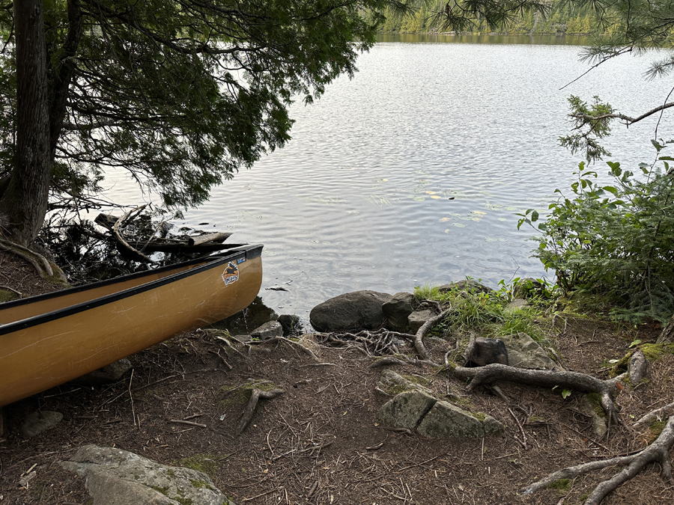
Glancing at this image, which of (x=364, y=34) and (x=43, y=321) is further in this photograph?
(x=364, y=34)

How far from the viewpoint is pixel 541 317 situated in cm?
462

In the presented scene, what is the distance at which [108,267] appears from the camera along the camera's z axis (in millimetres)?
7488

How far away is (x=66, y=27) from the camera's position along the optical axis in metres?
5.34

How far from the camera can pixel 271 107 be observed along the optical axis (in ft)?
20.8

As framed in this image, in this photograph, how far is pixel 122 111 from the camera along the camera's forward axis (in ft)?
20.6

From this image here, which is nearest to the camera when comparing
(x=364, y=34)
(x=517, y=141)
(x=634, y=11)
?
(x=634, y=11)

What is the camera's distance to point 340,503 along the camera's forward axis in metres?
2.63

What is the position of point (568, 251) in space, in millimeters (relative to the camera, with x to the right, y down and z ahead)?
(2424, -8, 4953)

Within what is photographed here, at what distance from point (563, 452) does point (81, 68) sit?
6.53 m

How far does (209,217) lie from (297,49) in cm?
485

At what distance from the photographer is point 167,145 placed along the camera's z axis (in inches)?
269

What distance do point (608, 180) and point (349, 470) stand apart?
32.3 ft

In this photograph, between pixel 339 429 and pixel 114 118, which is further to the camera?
pixel 114 118

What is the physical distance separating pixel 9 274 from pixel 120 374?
2.20 meters

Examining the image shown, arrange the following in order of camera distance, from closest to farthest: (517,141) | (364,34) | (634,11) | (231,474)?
(231,474), (634,11), (364,34), (517,141)

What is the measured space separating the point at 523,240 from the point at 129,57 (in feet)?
20.8

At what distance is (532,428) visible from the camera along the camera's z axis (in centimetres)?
303

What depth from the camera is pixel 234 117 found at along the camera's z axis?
241 inches

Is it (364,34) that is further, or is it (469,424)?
(364,34)

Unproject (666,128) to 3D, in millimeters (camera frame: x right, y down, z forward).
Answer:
(9359, -3527, 13438)

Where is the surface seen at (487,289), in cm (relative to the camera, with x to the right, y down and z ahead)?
(192, 48, 604)

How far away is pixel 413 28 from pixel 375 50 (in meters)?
3.61
